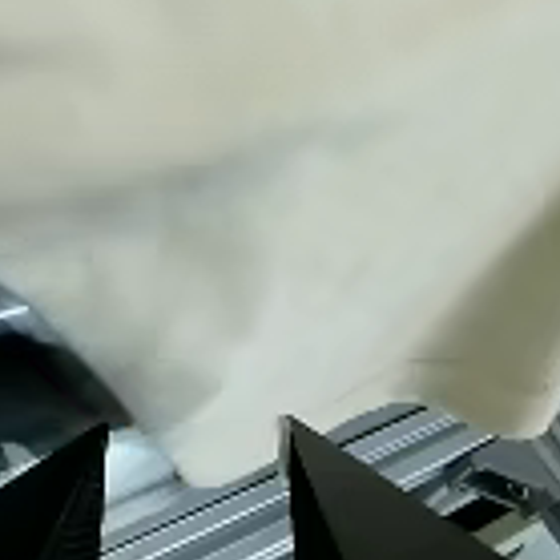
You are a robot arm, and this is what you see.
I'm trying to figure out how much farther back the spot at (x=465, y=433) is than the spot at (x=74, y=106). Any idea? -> 23.6 centimeters
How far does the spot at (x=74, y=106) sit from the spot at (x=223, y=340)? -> 7.7 centimeters
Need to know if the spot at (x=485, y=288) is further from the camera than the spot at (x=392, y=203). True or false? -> true
